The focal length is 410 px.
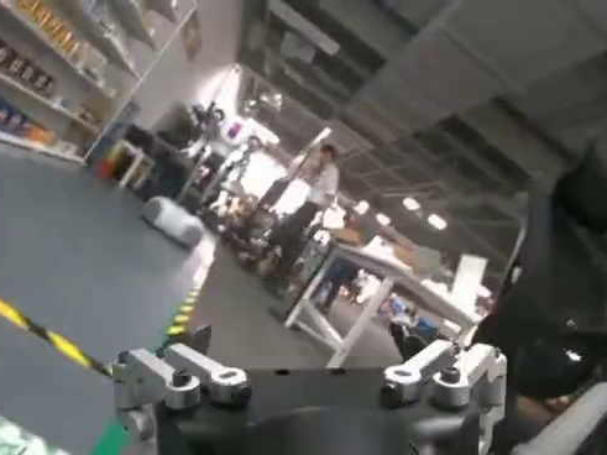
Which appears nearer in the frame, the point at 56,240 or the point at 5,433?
the point at 5,433

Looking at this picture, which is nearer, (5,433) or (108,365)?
(5,433)

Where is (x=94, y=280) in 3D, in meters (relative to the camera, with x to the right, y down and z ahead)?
(-0.887, 0.222, 1.685)

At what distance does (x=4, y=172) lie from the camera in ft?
7.35

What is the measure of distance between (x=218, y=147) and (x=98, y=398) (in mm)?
2883

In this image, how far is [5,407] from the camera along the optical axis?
2.447 feet

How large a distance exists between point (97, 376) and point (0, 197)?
4.178ft

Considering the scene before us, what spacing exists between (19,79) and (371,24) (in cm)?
347.1

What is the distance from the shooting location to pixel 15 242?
1.48m

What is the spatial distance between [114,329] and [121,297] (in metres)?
0.37

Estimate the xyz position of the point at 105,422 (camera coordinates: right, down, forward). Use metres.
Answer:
(-0.454, 0.446, 0.903)

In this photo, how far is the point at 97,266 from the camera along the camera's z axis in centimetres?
184.2

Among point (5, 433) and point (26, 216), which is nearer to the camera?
point (5, 433)

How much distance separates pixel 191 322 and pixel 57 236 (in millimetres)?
746

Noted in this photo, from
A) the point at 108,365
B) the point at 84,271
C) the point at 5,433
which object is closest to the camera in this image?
the point at 5,433

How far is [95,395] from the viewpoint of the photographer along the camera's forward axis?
969 millimetres

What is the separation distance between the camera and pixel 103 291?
5.355 ft

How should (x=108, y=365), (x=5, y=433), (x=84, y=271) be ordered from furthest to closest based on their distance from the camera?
(x=84, y=271), (x=108, y=365), (x=5, y=433)

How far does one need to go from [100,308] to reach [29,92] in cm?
180.1

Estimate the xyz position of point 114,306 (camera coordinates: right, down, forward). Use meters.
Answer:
(-0.745, 0.308, 1.565)

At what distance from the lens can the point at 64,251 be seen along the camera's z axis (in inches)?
68.58

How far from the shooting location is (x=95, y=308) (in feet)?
4.69

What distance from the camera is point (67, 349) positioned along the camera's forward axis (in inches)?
42.02
